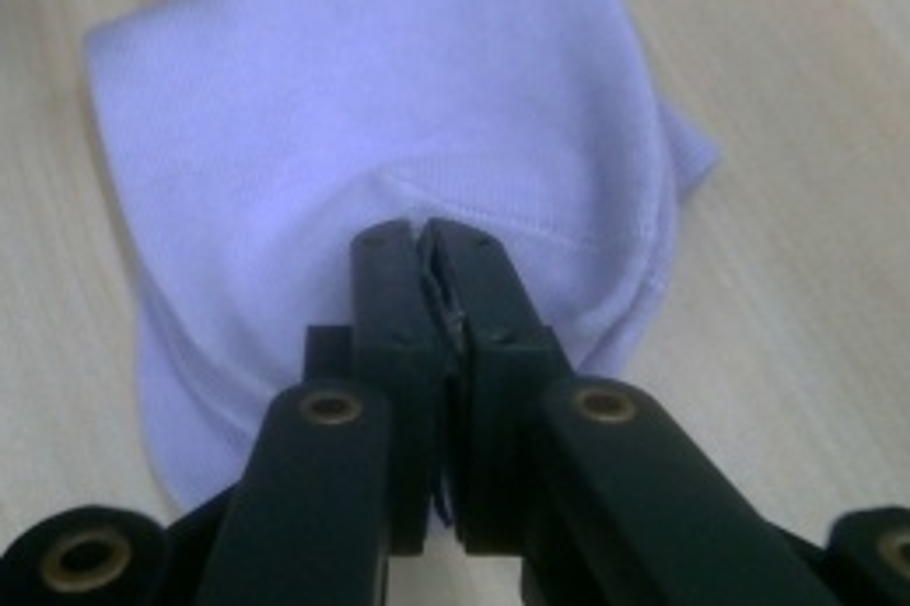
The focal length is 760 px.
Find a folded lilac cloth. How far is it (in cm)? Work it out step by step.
Location: (379, 127)
Edge pixels: (136, 259), (656, 94)
Size in the image = √((656 − 136)² + (259 − 94)²) = 546 px
Actual size ≈ 7.5 cm
Depth = focal length × actual size ÷ size in the image = 760 × 7.5 ÷ 546 = 10.4 cm
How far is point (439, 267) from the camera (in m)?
0.09
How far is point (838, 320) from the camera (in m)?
0.13
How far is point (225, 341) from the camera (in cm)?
10.4
